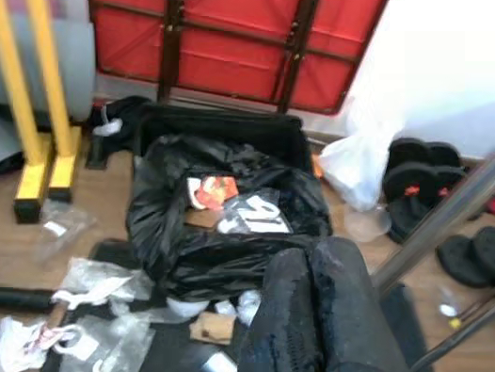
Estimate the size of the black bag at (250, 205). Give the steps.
Real size ≈ 46.8 cm
Edge pixels: (128, 230), (321, 191)
Size in the image = √((321 − 128)² + (230 − 191)²) = 197 px
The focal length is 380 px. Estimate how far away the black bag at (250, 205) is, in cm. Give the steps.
Distance = focal length × real size / size in the image = 380 × 46.8 / 197 = 90.3 cm
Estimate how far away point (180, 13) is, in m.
1.016
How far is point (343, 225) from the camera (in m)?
1.239
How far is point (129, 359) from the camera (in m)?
0.766
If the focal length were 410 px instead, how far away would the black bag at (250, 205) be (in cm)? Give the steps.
Distance = focal length × real size / size in the image = 410 × 46.8 / 197 = 97.4 cm
